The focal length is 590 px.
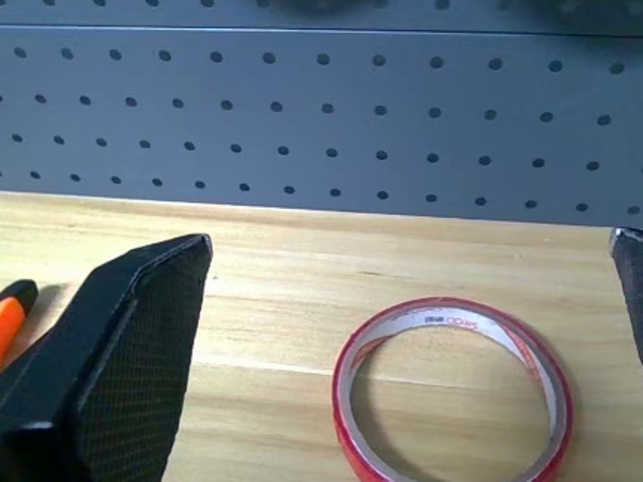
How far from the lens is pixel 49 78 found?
0.30 meters

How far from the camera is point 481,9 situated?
23.3 centimetres

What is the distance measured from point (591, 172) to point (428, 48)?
106mm

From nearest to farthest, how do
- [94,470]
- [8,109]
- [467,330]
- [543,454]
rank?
[94,470] → [543,454] → [467,330] → [8,109]

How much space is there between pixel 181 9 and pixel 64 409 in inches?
9.19

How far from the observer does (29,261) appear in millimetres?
305

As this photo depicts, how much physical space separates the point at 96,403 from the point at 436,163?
10.02 inches

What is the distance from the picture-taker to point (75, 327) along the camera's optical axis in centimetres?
6.8

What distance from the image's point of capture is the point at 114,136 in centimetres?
31.8

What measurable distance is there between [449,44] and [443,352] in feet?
0.43

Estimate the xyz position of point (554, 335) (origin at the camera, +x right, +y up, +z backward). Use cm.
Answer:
(10.0, -4.0, -24.8)

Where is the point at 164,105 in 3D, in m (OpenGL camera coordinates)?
(-0.078, 0.068, -0.297)

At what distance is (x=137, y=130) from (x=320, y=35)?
0.379ft

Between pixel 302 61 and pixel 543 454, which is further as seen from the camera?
pixel 302 61

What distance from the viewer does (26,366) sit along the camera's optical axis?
0.209 ft

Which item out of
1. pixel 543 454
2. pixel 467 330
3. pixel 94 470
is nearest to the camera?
pixel 94 470

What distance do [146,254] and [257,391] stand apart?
6.59 inches

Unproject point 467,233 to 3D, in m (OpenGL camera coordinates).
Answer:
(0.072, 0.004, -0.288)

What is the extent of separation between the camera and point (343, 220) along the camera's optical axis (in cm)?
30.2

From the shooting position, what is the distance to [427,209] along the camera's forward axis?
31.2cm

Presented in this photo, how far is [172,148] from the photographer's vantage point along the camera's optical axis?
0.32m

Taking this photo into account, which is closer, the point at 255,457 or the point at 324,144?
the point at 255,457

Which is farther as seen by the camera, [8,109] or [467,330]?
[8,109]
